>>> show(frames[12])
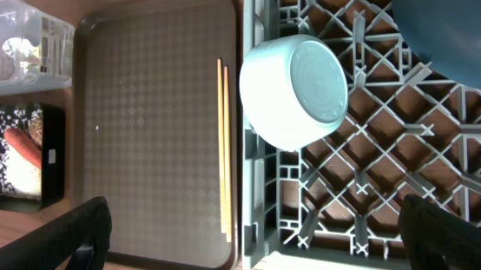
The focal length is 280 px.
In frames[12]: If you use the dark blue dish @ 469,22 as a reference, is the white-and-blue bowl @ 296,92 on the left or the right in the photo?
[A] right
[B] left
[B] left
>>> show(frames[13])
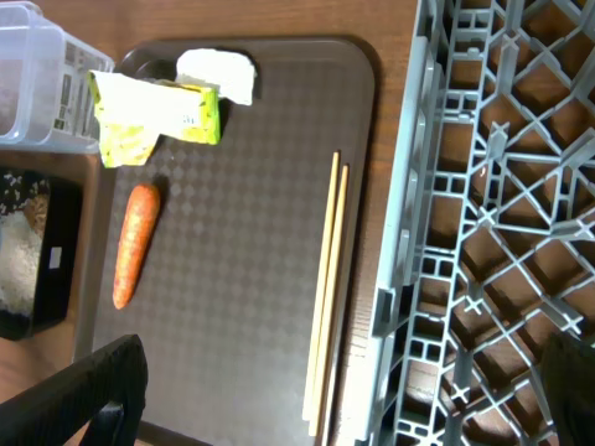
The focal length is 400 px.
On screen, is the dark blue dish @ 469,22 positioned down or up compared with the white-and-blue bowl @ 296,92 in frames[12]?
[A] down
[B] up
[B] up
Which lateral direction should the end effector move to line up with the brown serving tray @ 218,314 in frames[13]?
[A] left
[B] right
[A] left
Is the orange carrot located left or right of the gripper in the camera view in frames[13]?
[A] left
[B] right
[A] left
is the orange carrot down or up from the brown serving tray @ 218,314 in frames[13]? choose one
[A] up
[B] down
[A] up
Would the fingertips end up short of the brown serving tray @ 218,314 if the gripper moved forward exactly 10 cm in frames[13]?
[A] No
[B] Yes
[B] Yes
